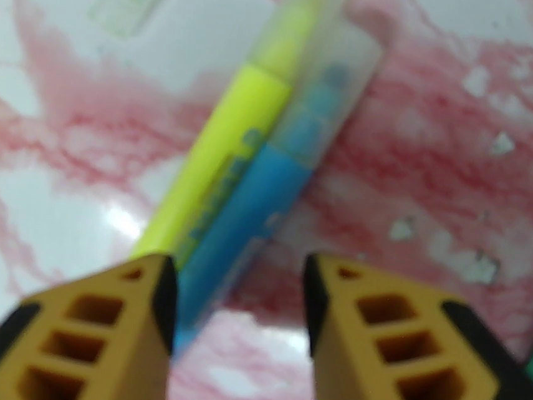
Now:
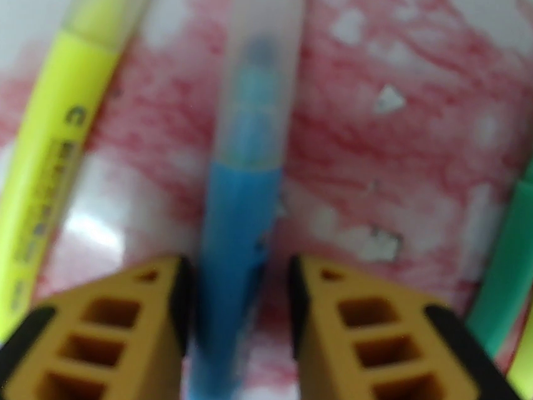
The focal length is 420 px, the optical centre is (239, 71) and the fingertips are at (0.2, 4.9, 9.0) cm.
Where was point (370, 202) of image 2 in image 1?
[479, 230]
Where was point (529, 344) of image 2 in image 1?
out of view
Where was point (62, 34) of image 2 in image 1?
[247, 67]
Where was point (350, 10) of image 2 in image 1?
[478, 68]
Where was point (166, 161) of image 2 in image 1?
[317, 184]
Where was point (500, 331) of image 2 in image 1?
out of view
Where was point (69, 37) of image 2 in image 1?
[253, 70]
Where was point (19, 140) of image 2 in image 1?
[189, 154]
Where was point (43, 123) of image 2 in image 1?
[221, 141]
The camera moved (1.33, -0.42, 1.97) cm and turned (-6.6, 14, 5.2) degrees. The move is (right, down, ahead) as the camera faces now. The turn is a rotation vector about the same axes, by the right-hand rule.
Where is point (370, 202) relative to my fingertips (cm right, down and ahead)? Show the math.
Same point in image 1: (479, 230)
Lens distortion: too large to triangulate
Depth by eye ≈ 9.3 cm
Right of the camera ≈ 3.1 cm
Down from the camera ≈ 3.1 cm
From the fingertips = (right, down, depth) − fingertips = (3.1, 3.1, 9.3) − (0.2, 4.9, 9.0) = (2.9, -1.8, 0.3) cm
Would the fingertips close on that exact spot? maybe
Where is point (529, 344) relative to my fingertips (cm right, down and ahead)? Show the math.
Same point in image 1: out of view, so can't triangulate
Depth by eye ≈ 8.1 cm
Right of the camera ≈ 9.2 cm
Down from the camera ≈ 8.7 cm
From the fingertips = (right, down, depth) − fingertips = (9.2, 8.7, 8.1) − (0.2, 4.9, 9.0) = (9.0, 3.8, -0.9) cm
Would the fingertips close on that exact spot? no
